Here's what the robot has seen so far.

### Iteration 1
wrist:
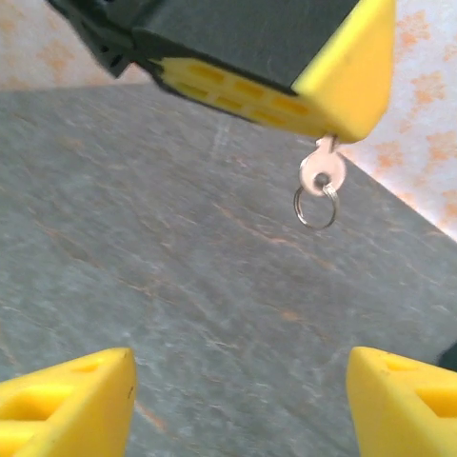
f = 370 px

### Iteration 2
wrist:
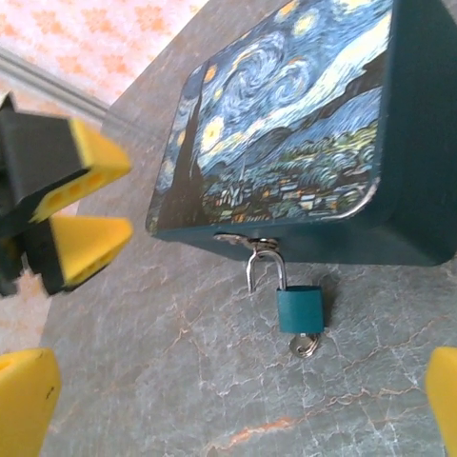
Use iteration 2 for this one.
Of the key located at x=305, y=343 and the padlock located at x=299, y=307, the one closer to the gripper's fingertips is the padlock.
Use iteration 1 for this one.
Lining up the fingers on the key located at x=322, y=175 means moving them 2 cm right and 4 cm up.
